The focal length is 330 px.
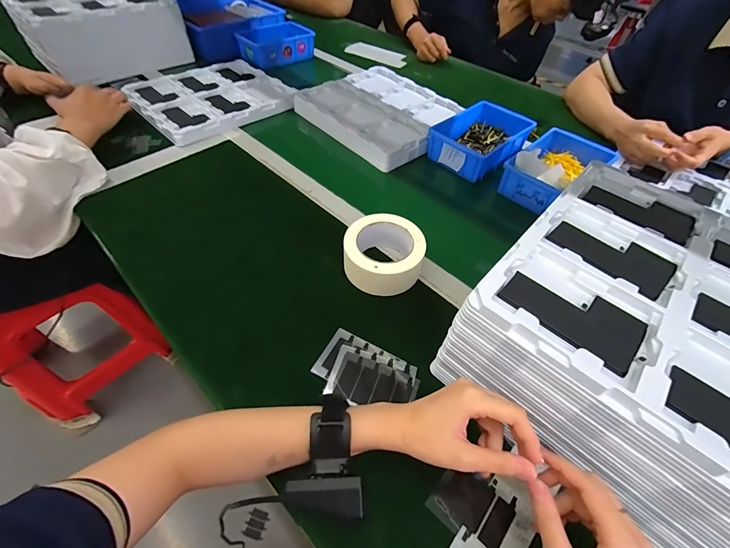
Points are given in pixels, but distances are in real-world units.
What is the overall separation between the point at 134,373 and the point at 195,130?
2.825 ft

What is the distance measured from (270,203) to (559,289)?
17.23 inches

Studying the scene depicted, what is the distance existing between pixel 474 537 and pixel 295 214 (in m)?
0.460

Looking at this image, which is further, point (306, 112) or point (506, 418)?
point (306, 112)

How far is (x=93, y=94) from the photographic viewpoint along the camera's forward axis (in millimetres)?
648

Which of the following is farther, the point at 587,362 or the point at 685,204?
the point at 685,204

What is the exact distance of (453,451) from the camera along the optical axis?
264 mm

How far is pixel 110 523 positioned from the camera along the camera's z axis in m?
0.218

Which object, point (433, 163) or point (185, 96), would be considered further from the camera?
point (185, 96)

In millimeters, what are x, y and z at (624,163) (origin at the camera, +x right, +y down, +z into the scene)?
(532, -228, 681)

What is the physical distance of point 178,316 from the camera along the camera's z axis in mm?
412

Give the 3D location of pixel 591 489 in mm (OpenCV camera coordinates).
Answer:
(164, 155, 242)

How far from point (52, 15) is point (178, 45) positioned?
27.6 cm

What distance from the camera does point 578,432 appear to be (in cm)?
27.4

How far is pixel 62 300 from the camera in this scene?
31.64 inches

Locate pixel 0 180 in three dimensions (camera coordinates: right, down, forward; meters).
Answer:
(-0.529, -0.136, 0.484)

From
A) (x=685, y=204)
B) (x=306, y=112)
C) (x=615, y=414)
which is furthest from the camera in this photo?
(x=306, y=112)

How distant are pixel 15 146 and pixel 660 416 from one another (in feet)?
2.824

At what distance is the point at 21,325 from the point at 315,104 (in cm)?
84.3

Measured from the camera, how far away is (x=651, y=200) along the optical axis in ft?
1.283

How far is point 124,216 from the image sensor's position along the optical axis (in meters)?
0.550

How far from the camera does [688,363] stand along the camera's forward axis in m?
0.260

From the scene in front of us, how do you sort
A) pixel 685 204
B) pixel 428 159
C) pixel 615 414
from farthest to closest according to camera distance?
pixel 428 159, pixel 685 204, pixel 615 414
